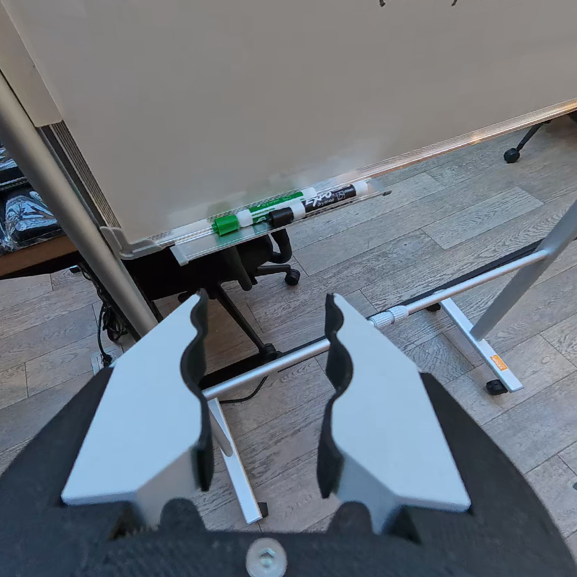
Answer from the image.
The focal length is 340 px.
Between pixel [496, 439] and pixel [100, 276], the nearer to the camera turns out to be pixel [100, 276].
Measured from the camera, the farther of pixel [420, 178] and pixel [393, 110] is pixel [420, 178].
Measured in 3D, the distance from pixel [496, 439] to pixel [575, 450] is 227 mm.
In camera coordinates, pixel [575, 450] has a depth of 1064 mm.
The estimated depth of pixel [572, 516] from the camera is 949 mm.
